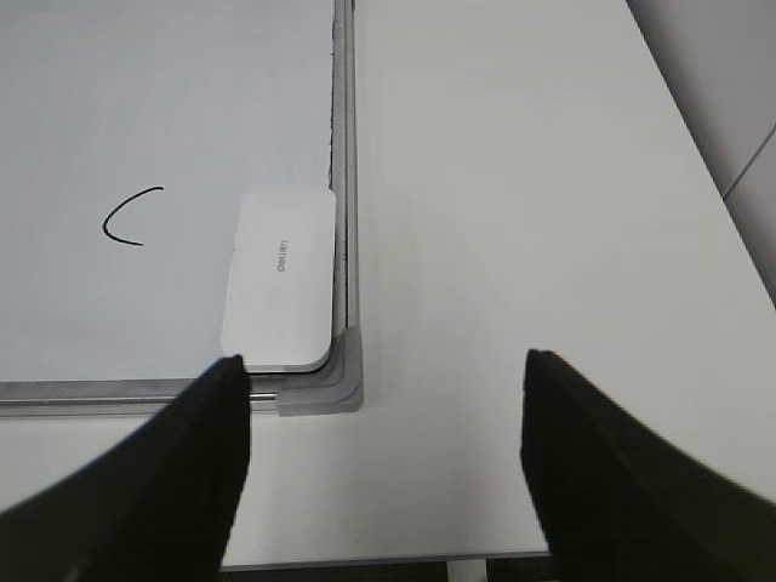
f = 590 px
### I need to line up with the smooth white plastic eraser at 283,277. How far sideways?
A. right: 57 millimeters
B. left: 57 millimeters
B

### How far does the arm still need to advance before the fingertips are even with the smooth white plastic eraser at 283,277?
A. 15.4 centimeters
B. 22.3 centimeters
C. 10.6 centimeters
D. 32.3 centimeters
B

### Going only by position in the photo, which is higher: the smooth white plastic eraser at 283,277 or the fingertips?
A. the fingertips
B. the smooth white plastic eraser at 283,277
B

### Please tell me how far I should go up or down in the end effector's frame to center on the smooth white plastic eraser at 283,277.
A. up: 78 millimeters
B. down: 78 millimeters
B

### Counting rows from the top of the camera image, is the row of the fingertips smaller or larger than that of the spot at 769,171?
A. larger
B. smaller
A

